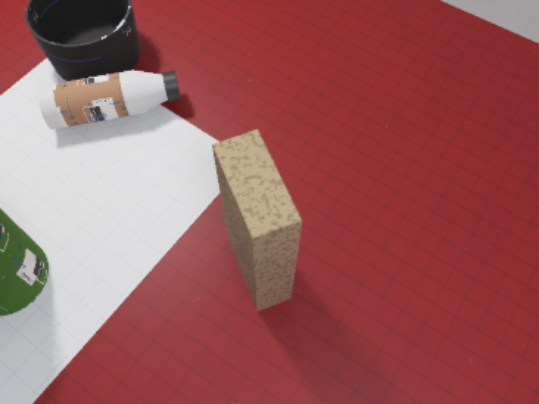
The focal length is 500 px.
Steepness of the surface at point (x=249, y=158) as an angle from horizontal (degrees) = 0
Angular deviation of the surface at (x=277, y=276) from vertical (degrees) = 0
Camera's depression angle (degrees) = 62
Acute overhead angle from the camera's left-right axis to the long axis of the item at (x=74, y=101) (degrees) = 13
